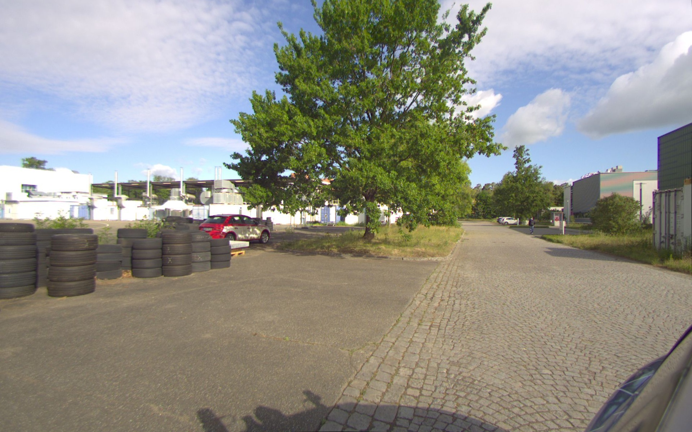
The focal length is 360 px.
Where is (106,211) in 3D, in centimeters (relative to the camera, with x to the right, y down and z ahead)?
(-4545, -14, 6939)

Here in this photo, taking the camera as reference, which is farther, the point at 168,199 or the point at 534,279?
the point at 168,199

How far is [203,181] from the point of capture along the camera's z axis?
61.1 m

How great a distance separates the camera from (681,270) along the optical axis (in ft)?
32.5

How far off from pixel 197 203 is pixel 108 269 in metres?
63.9

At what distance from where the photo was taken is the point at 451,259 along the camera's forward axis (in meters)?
13.1

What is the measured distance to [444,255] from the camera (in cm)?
1354

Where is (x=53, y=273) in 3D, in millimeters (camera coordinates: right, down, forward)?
(-4909, 1007, 6106)

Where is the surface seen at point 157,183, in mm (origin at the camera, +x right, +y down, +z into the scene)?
(-35046, -5212, 68310)

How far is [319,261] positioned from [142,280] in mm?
5023

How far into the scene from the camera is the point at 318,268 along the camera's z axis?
9.71 metres

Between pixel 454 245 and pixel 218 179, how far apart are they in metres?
46.8

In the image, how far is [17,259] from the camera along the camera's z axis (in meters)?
5.96

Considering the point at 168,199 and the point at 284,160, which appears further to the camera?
the point at 168,199

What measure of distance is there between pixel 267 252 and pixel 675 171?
45.3 metres

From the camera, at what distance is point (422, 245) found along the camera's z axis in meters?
15.0

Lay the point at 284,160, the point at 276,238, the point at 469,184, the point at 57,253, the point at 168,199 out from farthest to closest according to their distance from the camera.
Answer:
1. the point at 168,199
2. the point at 469,184
3. the point at 276,238
4. the point at 284,160
5. the point at 57,253

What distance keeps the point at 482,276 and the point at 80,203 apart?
89.5m

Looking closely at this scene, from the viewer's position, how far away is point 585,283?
8.09 meters

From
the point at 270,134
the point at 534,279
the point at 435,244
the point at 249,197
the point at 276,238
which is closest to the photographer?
the point at 534,279

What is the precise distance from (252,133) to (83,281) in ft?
22.6

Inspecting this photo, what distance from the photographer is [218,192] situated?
185ft

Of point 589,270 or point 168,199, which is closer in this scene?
point 589,270
